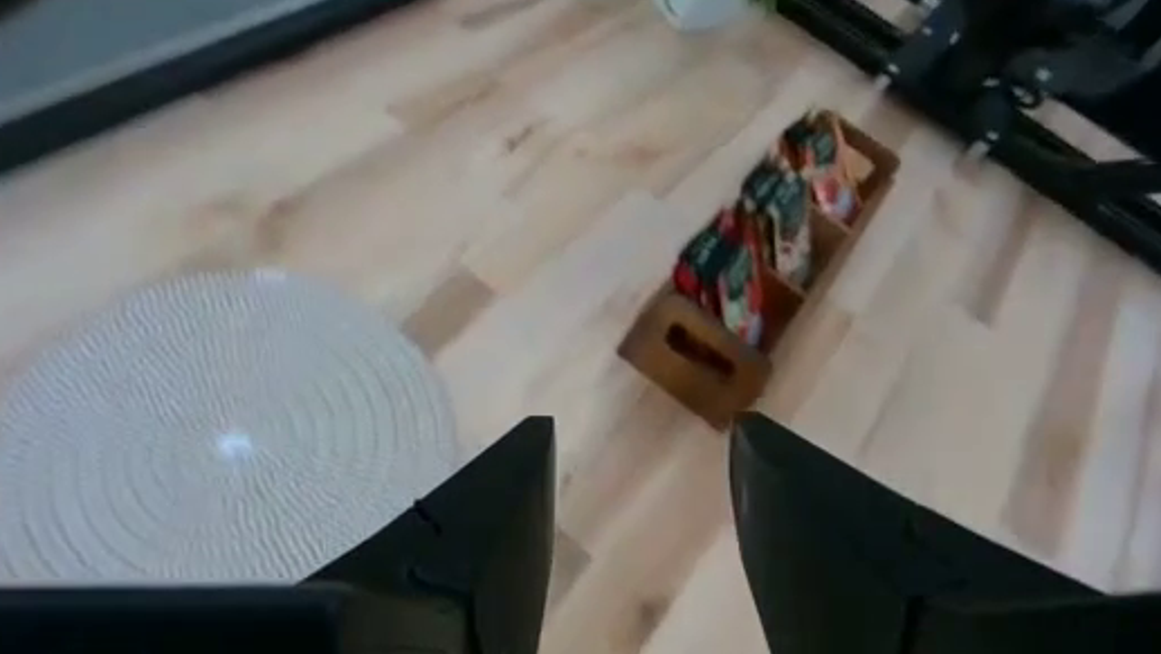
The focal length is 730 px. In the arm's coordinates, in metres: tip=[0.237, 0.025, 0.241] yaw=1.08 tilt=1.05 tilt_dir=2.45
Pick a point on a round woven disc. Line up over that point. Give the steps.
Round woven disc: at (221, 432)
Spot straight below the gripper: below the image
Error right in the image ≈ -0.102 m
Error up in the image ≈ 0.112 m
Image right, in the arm's axes = (cos(yaw), sin(yaw)) = (cos(1.08), sin(1.08)) = (0.471, 0.882)
Image up, in the arm's axes = (-sin(yaw), cos(yaw)) = (-0.882, 0.471)
Move = error right × image right + error up × image up = -0.102 × (0.471, 0.882) + 0.112 × (-0.882, 0.471) = (-0.147, -0.037) m
Target = tip + move = (0.237, 0.025) + (-0.147, -0.037) = (0.090, -0.012) m
Distance to move = √((-0.147)² + (-0.037)²) = 0.152 m
Already lined up (within 0.02 m)? 0.152 ≥ 0.02, so no
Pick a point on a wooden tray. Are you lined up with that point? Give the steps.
Wooden tray: at (690, 353)
Spot straight below the gripper: below the image
Error right in the image ≈ 0.122 m
Error up in the image ≈ 0.183 m
Image right, in the arm's axes = (cos(yaw), sin(yaw)) = (cos(1.08), sin(1.08)) = (0.471, 0.882)
Image up, in the arm's axes = (-sin(yaw), cos(yaw)) = (-0.882, 0.471)
Move = error right × image right + error up × image up = 0.122 × (0.471, 0.882) + 0.183 × (-0.882, 0.471) = (-0.104, 0.194) m
Target = tip + move = (0.237, 0.025) + (-0.104, 0.194) = (0.133, 0.219) m
Distance to move = √((-0.104)² + 0.194²) = 0.220 m
Lined up (within 0.02 m)? 0.220 ≥ 0.02, so no
